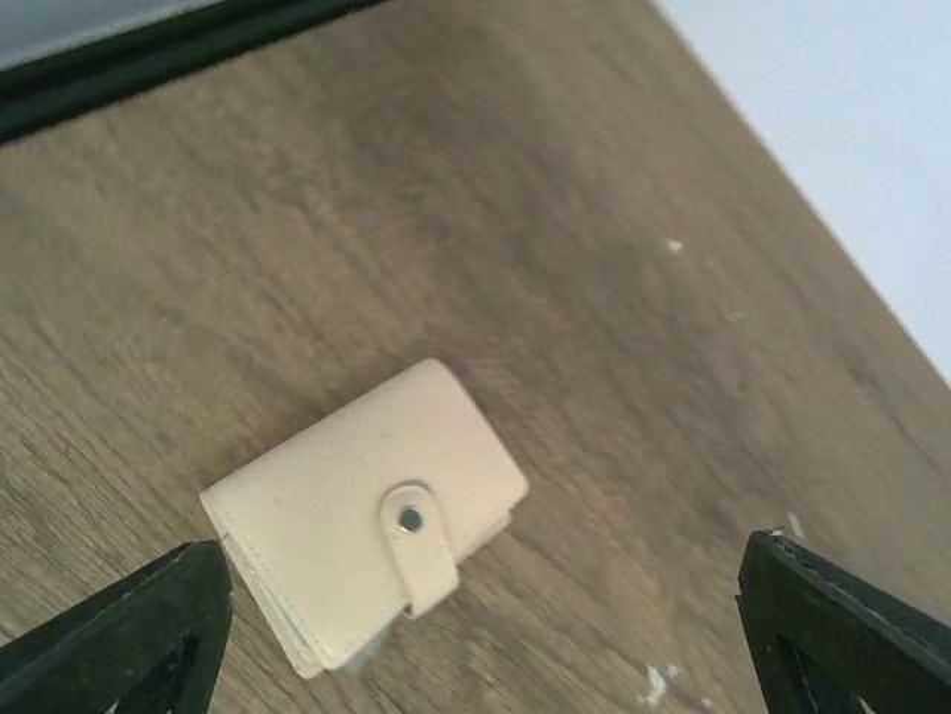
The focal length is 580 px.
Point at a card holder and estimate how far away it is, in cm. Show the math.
Location: (348, 528)
Endpoints: (251, 592), (499, 441)
Size in pixels = √((499 - 251)² + (592 - 441)²) = 290 px
True size ≈ 11.0 cm
Depth = focal length · true size / size in pixels = 580 · 11.0 / 290 = 22.0 cm
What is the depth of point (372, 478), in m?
0.220
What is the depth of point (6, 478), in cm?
18.6
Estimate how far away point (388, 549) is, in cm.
21.5
